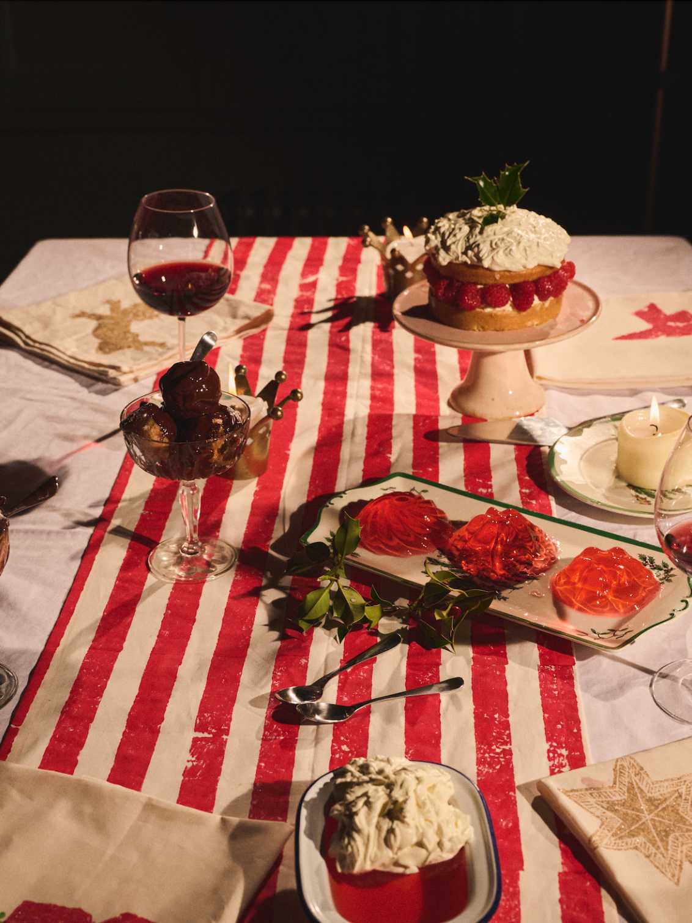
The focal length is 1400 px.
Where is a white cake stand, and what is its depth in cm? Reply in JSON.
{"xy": [498, 351], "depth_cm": 143.7}
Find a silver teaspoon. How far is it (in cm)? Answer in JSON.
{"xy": [349, 710], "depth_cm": 108.7}
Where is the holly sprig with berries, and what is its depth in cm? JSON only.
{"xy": [373, 607], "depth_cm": 115.2}
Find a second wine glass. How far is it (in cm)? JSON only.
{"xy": [179, 254], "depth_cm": 143.9}
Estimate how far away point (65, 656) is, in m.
1.16
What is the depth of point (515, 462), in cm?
139.5
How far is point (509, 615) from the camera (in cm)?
114.5
